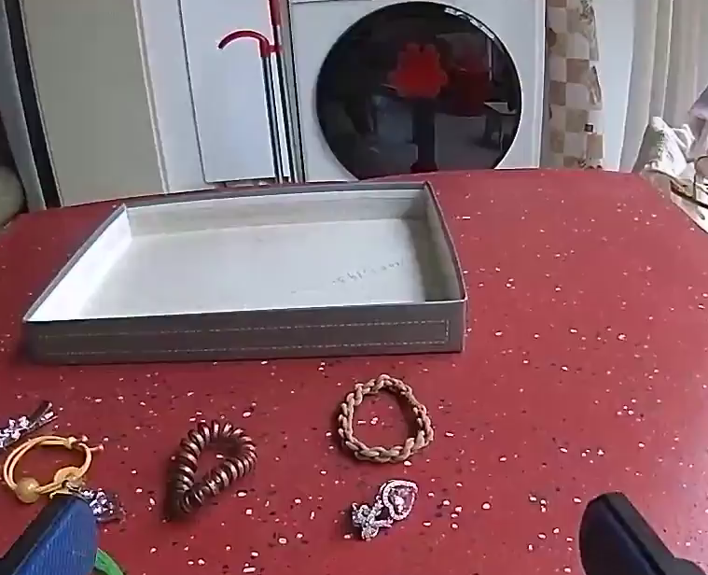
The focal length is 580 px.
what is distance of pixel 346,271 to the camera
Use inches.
approx. 17.3 in
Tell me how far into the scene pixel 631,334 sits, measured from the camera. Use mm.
approx. 354 mm
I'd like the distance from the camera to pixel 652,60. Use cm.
approx. 111.3 cm
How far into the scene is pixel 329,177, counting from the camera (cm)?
approx. 143.3 cm
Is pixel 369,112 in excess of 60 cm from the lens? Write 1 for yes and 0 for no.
1
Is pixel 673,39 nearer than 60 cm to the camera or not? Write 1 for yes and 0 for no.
0
